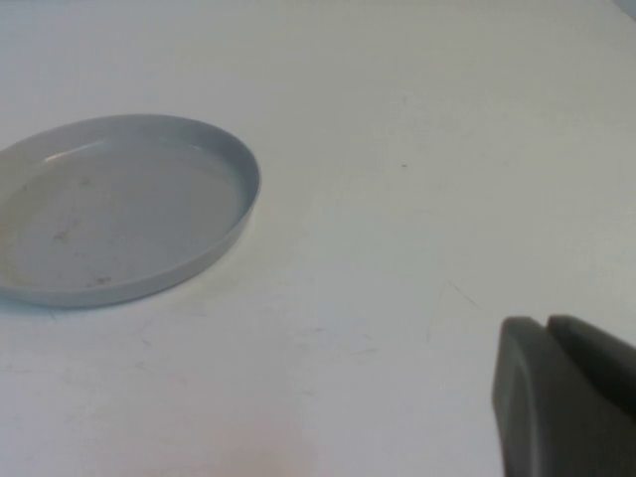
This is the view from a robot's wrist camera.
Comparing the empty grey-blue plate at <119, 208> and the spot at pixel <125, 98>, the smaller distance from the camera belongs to the empty grey-blue plate at <119, 208>.
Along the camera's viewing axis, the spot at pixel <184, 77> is 0.59m out.
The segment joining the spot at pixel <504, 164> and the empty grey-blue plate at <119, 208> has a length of 0.29m.
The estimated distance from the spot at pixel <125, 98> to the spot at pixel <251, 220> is 0.22m.
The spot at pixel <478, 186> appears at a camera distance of 0.44m.
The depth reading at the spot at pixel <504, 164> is 0.47m.
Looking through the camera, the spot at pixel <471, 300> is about 0.35m away.
